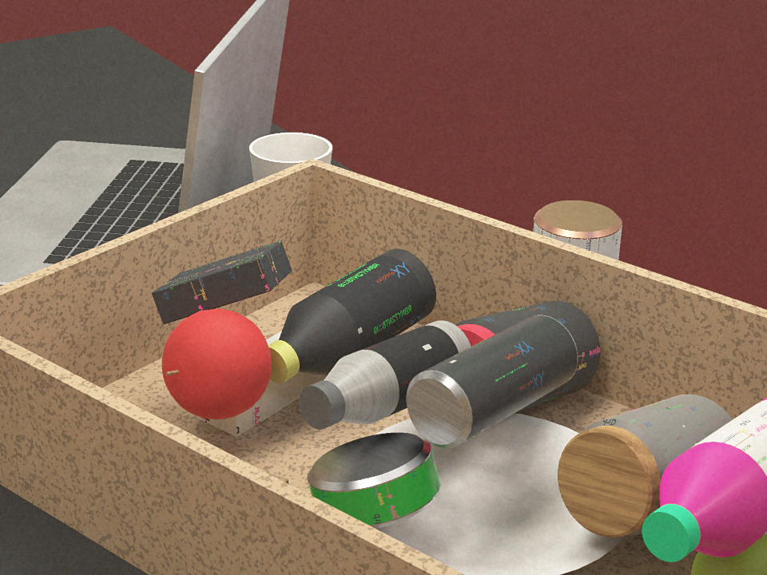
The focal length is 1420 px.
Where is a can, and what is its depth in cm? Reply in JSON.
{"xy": [377, 477], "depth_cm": 90.3}
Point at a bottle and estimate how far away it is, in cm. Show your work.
Pixel: (379, 376)
Edge pixels: (371, 346), (399, 410)
Span in the image = √((399 - 371)² + (410 - 346)²) = 70 px
Real span ≈ 4.8 cm
Distance = focal length · real span / span in the image = 1420 · 4.8 / 70 = 97.4 cm
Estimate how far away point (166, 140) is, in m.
1.650
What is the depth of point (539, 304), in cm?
111.2
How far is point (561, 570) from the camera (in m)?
0.909
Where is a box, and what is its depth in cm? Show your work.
Pixel: (222, 282)
Edge pixels: (155, 304), (289, 261)
Span in the image = √((289 - 155)² + (304 - 261)²) = 141 px
Real span ≈ 10.8 cm
Distance = focal length · real span / span in the image = 1420 · 10.8 / 141 = 108.8 cm
